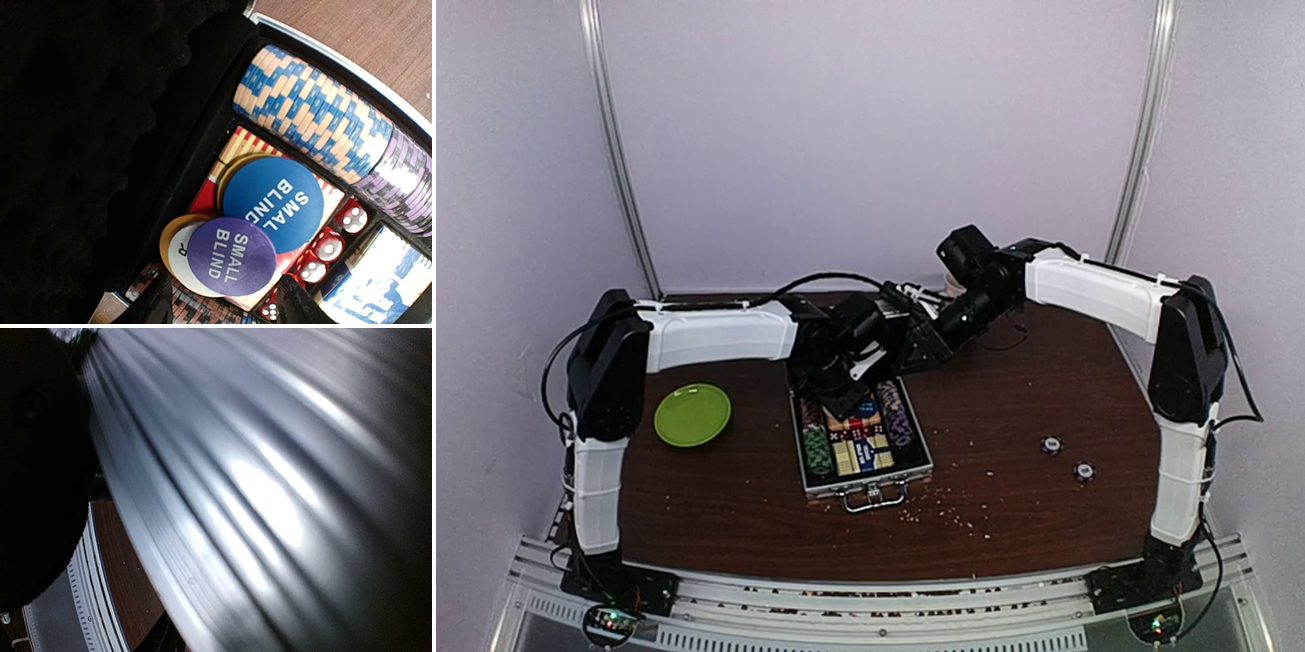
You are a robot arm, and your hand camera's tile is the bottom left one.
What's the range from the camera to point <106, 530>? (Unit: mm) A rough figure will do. 357 mm
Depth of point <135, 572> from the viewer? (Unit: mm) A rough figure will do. 310 mm
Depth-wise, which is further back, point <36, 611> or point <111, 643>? point <36, 611>
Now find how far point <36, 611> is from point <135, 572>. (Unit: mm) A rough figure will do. 501 mm
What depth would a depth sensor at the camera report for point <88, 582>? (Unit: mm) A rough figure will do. 354 mm
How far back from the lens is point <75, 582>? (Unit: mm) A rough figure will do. 372 mm
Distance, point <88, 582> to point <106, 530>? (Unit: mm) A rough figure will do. 112 mm
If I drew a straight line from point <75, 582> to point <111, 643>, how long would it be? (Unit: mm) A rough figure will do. 146 mm
